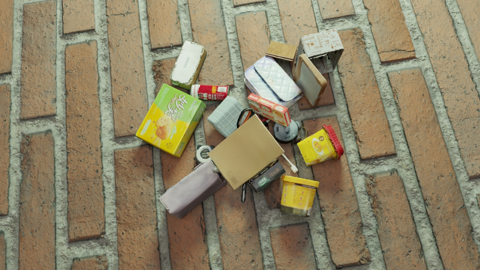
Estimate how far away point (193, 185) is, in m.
1.042
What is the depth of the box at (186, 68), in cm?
125.3
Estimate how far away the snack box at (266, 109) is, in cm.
114.1
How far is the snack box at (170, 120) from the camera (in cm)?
118.1
